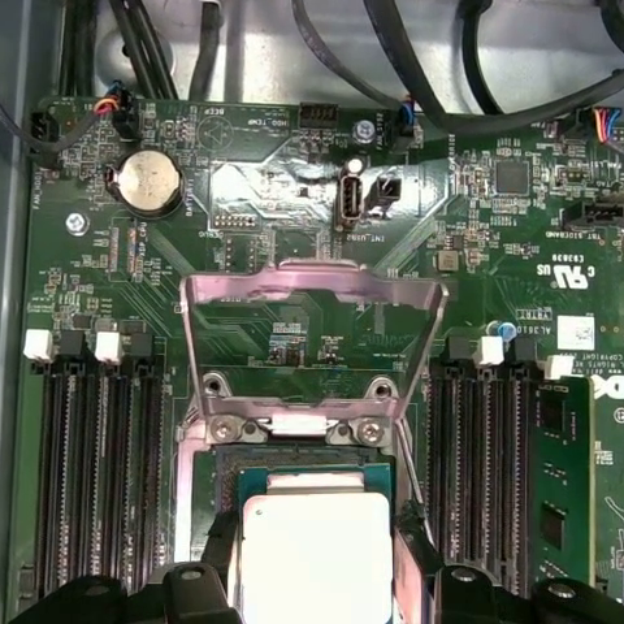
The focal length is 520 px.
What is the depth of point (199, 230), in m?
0.172
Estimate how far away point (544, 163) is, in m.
0.179
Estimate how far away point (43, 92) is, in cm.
17.9
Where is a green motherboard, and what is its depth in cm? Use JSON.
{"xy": [553, 237], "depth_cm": 17.7}
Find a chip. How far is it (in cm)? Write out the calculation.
Location: (512, 181)
Edges: (495, 177), (529, 177)
Apparent span = 529 - 495 = 34 px
Real span: about 1.2 cm
Depth = focal length * real span / apparent span = 520 * 1.2 / 34 = 18.4 cm
